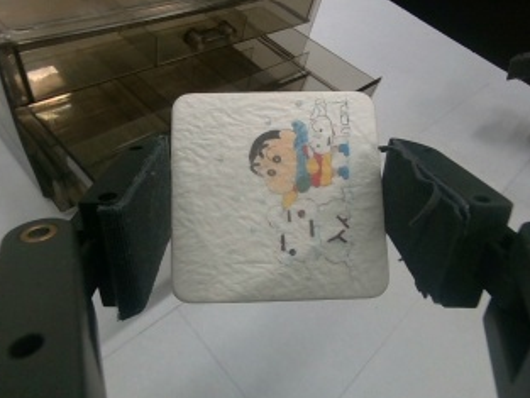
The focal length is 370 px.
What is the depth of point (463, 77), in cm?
46.8
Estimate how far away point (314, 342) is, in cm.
20.9
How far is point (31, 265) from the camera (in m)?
0.07
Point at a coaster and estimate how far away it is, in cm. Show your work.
Pixel: (278, 195)
Endpoints: (172, 199), (382, 194)
Apparent size = sqrt((382 - 172)^2 + (199 - 194)^2) = 210 px
True size ≈ 6.1 cm
Depth = focal length * true size / apparent size = 370 * 6.1 / 210 = 10.7 cm
